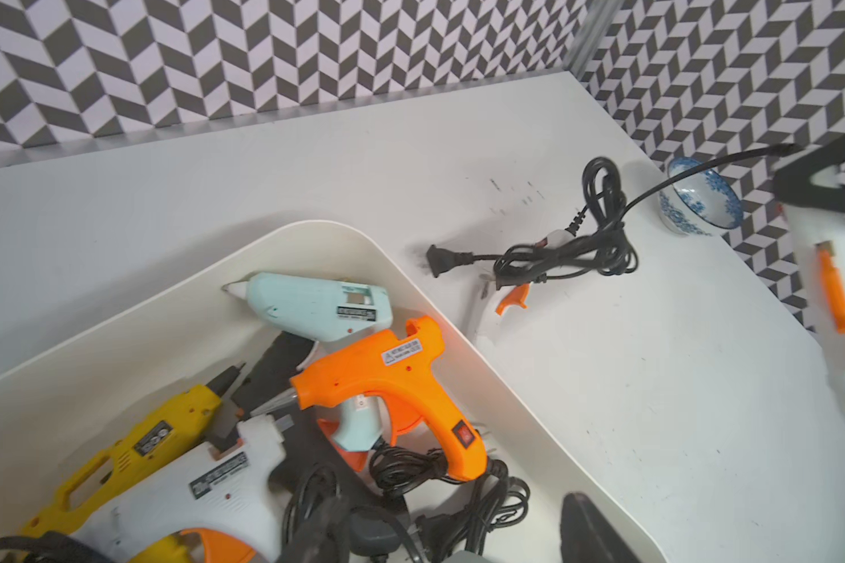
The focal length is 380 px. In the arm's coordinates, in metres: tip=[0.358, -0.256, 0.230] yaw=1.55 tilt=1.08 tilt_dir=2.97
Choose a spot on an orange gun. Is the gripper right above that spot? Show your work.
Orange gun: at (383, 367)
Spot straight below the gripper: (336, 528)
Gap right in the image ≈ 0.011 m
Gap up in the image ≈ 0.079 m
Image right, in the arm's axes = (cos(yaw), sin(yaw)) = (cos(1.55), sin(1.55)) = (0.021, 1.000)
Image up, in the arm's axes = (-sin(yaw), cos(yaw)) = (-1.000, 0.021)
Move = gap right × image right + gap up × image up = 0.011 × (0.021, 1.000) + 0.079 × (-1.000, 0.021) = (-0.079, 0.013) m
New position = tip + move = (0.358, -0.256) + (-0.079, 0.013) = (0.279, -0.243) m
Distance to move = √((-0.079)² + 0.013²) = 0.080 m
Lined up (within 0.02 m)? 0.080 ≥ 0.02, so no
